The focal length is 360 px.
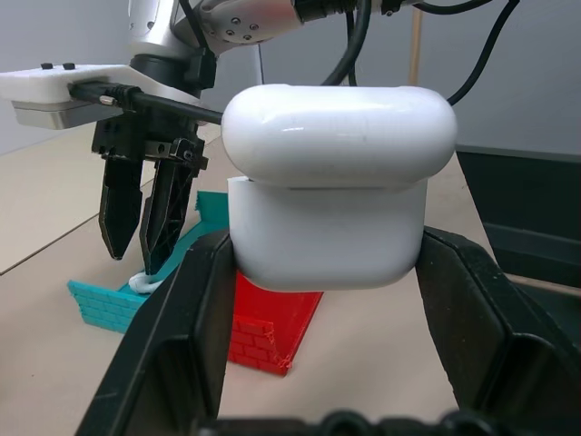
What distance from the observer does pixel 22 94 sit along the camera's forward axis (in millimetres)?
146

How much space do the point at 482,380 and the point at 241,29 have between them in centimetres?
26.4

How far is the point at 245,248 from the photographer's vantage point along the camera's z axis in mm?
87

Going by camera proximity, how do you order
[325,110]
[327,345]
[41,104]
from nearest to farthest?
[325,110] < [41,104] < [327,345]

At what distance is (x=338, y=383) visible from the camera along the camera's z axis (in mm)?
180

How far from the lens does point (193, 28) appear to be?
0.788 ft

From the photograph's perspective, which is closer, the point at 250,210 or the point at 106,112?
the point at 250,210

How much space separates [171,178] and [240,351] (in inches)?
4.32

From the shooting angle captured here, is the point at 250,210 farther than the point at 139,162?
No

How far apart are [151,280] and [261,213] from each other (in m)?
0.181

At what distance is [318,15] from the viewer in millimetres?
256

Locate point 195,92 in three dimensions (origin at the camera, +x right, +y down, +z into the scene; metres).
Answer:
(-0.068, -0.092, 0.258)

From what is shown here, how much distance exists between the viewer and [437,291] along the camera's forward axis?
3.28 inches

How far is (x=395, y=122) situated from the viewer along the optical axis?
0.069 meters

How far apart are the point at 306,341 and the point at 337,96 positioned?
167 millimetres

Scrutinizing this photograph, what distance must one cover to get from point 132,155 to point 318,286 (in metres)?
0.173

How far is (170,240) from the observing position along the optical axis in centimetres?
23.3

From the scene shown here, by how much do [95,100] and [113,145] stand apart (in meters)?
0.066

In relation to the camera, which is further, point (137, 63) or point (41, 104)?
point (137, 63)

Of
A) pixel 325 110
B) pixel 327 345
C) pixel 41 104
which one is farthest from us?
pixel 327 345

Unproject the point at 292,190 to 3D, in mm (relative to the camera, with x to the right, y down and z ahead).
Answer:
(1, -6, 81)

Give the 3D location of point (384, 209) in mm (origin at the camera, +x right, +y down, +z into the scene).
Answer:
(22, -2, 83)

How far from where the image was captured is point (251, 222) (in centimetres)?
8.5
